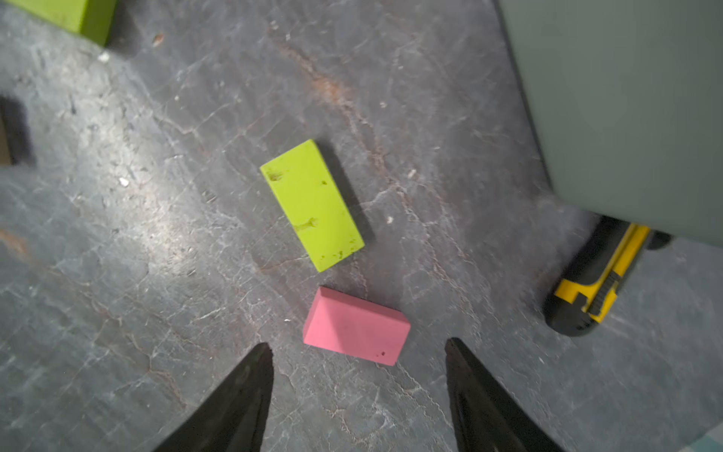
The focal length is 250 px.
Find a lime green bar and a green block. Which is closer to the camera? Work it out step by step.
Lime green bar: pixel (297, 174), depth ≈ 12.8 cm
Green block: pixel (84, 17), depth ≈ 10.2 cm
Comparison: 10.2 < 12.8
Closer to the camera: green block
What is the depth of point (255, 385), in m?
0.082
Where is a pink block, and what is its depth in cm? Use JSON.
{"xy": [352, 327], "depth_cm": 14.8}
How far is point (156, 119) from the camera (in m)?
0.124
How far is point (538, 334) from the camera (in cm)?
20.0
